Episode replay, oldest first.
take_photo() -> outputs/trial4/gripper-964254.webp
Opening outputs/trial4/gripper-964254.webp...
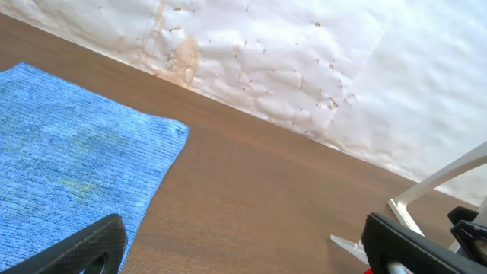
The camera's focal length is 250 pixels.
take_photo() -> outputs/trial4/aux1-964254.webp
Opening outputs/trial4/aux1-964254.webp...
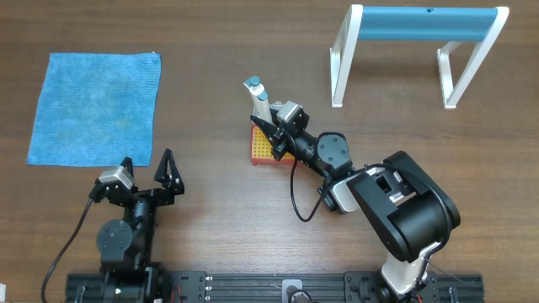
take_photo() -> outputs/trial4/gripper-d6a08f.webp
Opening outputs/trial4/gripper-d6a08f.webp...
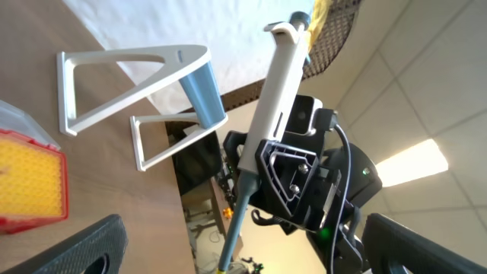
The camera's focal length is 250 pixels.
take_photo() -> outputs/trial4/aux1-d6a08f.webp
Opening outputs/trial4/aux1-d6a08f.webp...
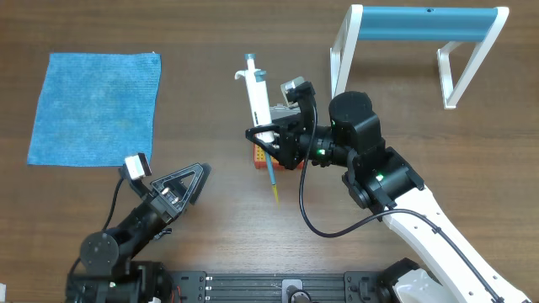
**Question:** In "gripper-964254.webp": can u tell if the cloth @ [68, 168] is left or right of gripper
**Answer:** Left.

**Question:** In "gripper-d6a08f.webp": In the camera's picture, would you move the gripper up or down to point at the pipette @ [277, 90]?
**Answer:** Up.

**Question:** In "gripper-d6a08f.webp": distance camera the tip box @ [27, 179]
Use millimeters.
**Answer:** 246 mm.

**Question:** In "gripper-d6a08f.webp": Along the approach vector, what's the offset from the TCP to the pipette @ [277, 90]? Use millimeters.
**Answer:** 118 mm.

